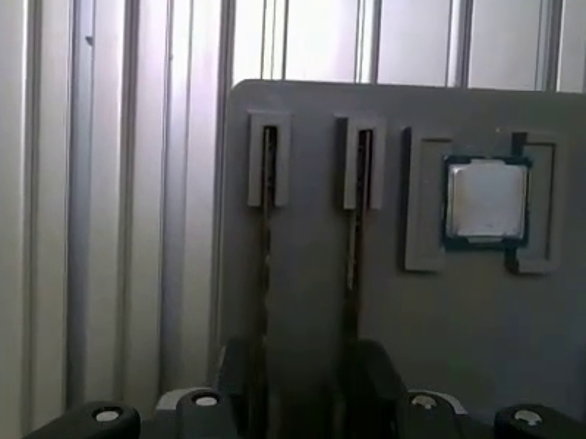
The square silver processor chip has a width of 32 mm.
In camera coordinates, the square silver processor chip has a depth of 230 mm.
